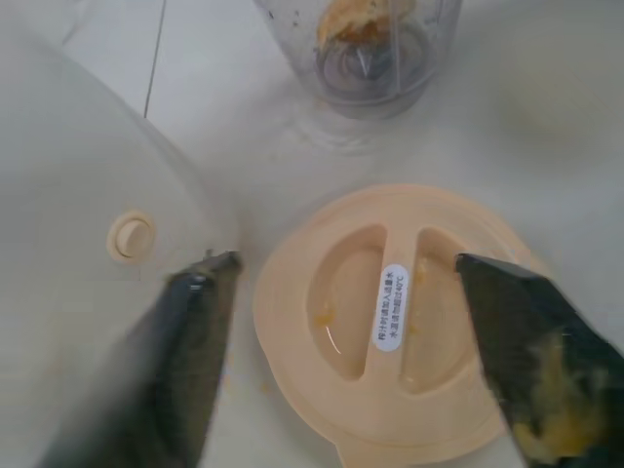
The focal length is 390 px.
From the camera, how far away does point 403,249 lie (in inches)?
6.57

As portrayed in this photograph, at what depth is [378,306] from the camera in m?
0.157

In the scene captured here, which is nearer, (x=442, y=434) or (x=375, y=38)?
(x=442, y=434)

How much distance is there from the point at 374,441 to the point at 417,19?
199 mm

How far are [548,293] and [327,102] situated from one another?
8.35 inches

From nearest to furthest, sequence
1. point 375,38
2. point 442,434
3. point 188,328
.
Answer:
point 188,328
point 442,434
point 375,38

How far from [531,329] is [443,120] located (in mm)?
180

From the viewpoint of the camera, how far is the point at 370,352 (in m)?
0.151

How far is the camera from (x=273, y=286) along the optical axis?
0.589ft

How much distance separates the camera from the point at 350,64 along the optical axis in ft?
0.737

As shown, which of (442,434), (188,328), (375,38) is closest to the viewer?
(188,328)

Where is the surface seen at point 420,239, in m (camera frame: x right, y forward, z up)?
(0.049, 0.172, -0.002)

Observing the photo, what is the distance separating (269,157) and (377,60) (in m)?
0.086

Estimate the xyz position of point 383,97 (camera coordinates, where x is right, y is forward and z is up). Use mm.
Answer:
(45, 237, 85)

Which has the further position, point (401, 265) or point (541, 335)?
point (401, 265)

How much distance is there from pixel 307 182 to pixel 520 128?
0.121 m

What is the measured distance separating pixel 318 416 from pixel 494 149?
0.160 m

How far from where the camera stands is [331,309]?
0.174m

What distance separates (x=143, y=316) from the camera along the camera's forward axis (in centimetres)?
6.6

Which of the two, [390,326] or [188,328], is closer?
[188,328]

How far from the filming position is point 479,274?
91 mm

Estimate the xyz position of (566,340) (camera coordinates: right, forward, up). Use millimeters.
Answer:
(41, 61, -17)

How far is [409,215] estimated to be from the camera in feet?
0.576
